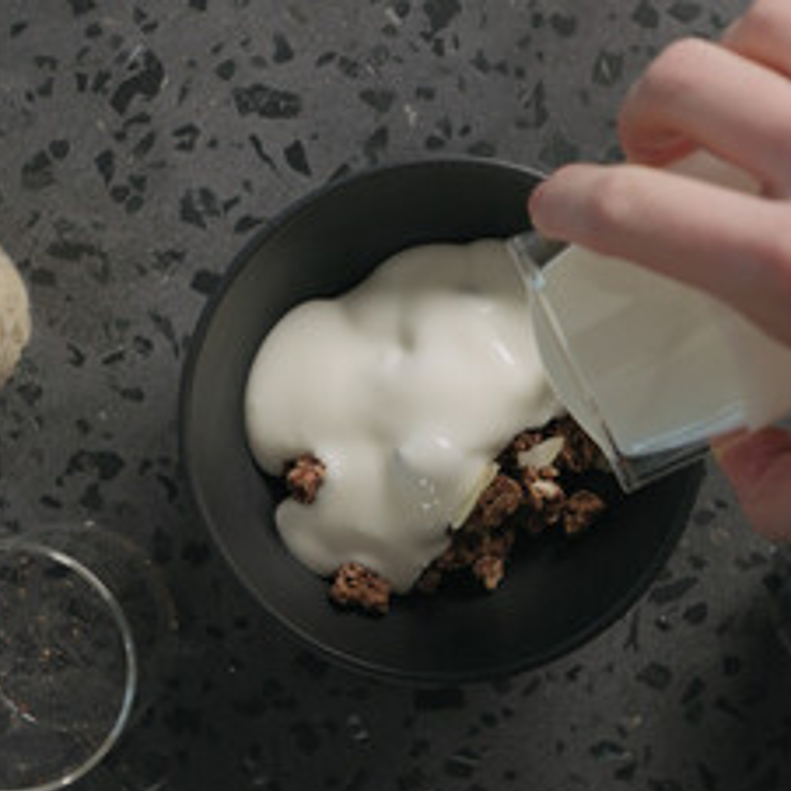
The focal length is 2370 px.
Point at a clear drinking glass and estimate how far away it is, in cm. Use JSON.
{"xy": [656, 351], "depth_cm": 59.3}
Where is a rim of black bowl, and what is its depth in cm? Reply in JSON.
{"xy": [264, 596], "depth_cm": 67.0}
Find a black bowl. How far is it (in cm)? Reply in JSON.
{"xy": [246, 495], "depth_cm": 69.7}
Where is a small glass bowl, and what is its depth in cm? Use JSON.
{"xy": [26, 659], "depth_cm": 74.0}
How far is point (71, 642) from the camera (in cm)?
73.6
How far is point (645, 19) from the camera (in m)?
0.74
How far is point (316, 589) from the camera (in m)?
0.70
